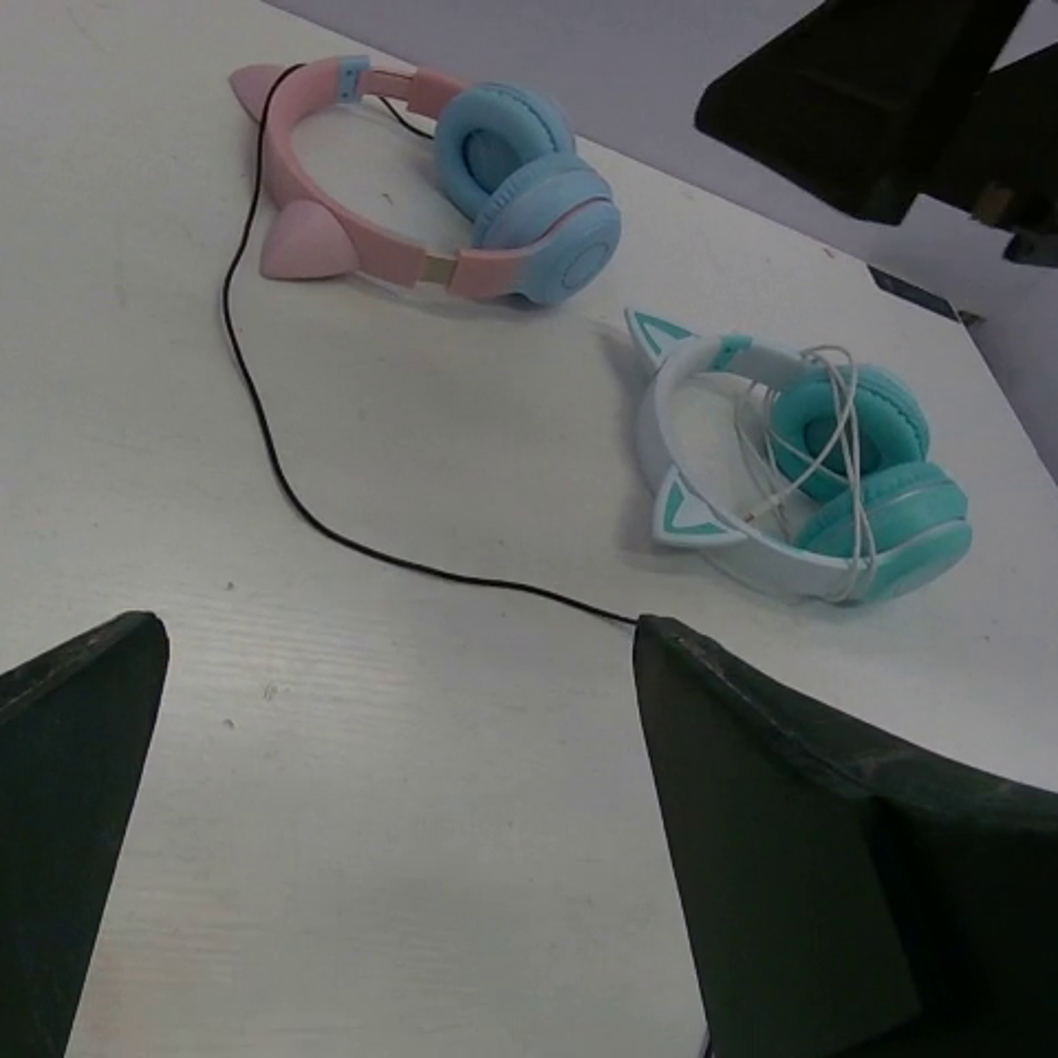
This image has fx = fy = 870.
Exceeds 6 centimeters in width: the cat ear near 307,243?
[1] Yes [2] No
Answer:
2
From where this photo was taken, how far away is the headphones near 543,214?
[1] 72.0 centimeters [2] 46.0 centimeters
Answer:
2
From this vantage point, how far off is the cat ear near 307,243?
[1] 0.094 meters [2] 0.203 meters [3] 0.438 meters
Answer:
3
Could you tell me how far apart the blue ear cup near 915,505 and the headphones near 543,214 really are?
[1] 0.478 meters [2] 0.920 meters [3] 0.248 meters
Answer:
3
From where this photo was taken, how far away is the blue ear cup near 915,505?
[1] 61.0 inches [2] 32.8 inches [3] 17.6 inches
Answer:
3
